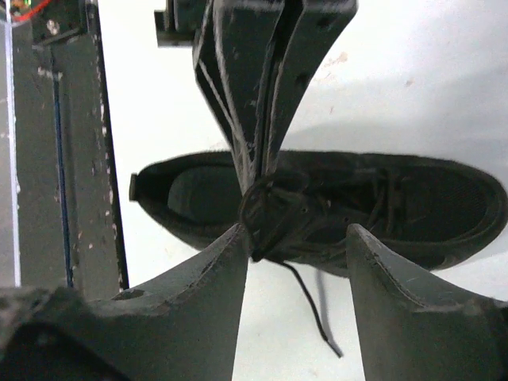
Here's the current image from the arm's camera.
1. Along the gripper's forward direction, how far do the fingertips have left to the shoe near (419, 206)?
6.0 cm
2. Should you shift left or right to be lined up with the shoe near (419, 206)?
right
